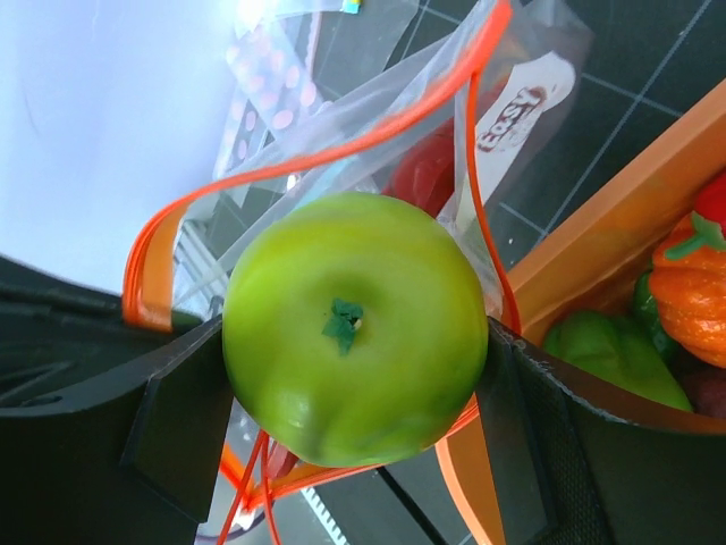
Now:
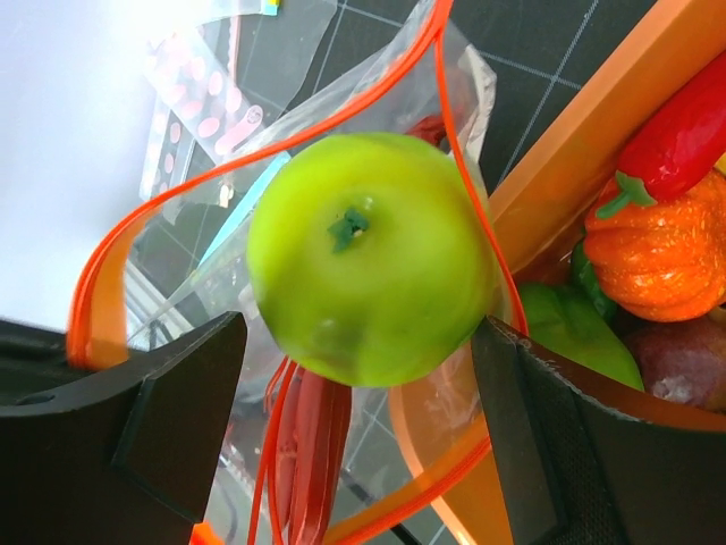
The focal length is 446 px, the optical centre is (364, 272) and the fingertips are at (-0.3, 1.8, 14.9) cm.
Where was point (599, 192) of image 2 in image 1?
[672, 227]
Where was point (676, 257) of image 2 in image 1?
out of view
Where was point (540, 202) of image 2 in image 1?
[606, 237]
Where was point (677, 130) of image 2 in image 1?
out of view
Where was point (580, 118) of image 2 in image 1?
[658, 163]
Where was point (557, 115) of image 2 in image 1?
[635, 153]
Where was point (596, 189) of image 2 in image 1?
[668, 223]
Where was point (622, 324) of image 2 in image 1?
[681, 364]
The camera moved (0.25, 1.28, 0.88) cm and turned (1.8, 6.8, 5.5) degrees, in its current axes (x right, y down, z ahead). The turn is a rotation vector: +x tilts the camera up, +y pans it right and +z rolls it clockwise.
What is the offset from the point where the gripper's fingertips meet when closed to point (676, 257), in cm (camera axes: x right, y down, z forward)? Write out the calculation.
In image 1: out of view, so can't triangulate
Estimated depth: about 19.9 cm
Right of the camera: about 14.1 cm
Down from the camera: about -0.7 cm
From the fingertips = (right, down, depth) - fingertips = (14.1, -0.7, 19.9) - (-0.3, 1.8, 14.9) = (14.4, -2.5, 5.0) cm
Between the fingers? no
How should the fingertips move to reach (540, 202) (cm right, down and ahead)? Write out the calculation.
In image 1: (606, 237)
Lens distortion: small
With the camera's turn undone = (606, 237) rotated by (-1.8, -6.8, -5.5) degrees = (537, 233)
Parallax in y = 233 - 202 = 31 px
Pixels from centre = 233 - 272 = -39 px
Depth = (focal length * move down - pixels from centre * move ahead) / parallax = (446 * 1.28 - (-39) * 0.88) / 31 = (570.88 - (-34.32)) / 31 = 605.2 / 31 = 19.5 cm
Right of the camera = (x - centre x) * depth / focal length = (540 - 364) * 19.5 / 446 = 7.7 cm
Down from the camera = (y - centre y) * depth / focal length = (202 - 272) * 19.5 / 446 = -3.1 cm
From the fingertips = (right, down, depth) - fingertips = (7.7, -3.1, 19.5) - (-0.3, 1.8, 14.9) = (8.0, -4.9, 4.6) cm
Between the fingers? no
